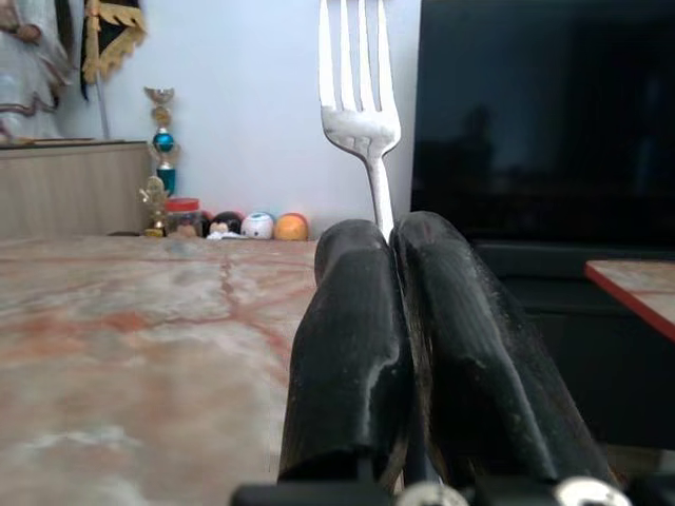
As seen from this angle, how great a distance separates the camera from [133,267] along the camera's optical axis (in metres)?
0.636

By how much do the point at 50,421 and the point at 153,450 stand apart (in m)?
0.091

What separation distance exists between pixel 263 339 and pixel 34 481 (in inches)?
7.89

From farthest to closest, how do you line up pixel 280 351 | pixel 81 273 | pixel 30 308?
pixel 81 273 → pixel 30 308 → pixel 280 351

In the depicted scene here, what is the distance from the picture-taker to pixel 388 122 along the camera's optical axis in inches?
4.76

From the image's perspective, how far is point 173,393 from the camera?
1.077ft

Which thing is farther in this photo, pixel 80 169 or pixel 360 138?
pixel 80 169

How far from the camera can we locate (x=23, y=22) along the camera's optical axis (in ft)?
3.624

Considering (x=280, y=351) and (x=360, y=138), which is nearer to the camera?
(x=360, y=138)

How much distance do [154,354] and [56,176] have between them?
0.839m

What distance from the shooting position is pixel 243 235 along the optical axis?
4.198 feet

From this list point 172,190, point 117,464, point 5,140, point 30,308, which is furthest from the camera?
point 172,190

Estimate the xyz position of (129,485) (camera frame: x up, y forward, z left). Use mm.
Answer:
(-137, 242, 120)

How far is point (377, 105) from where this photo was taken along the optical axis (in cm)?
12.3

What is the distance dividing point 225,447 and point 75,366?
0.613 ft

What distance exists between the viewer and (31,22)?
1116 millimetres

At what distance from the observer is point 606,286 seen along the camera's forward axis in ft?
2.034

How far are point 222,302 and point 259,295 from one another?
0.047m

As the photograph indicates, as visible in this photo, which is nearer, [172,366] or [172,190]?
[172,366]

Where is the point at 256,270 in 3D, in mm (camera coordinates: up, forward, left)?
(-33, 615, 117)

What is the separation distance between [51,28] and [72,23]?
0.497 ft

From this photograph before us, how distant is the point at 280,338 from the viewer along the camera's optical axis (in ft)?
1.354

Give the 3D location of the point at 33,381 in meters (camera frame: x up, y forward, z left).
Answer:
(-0.110, 0.347, 0.251)
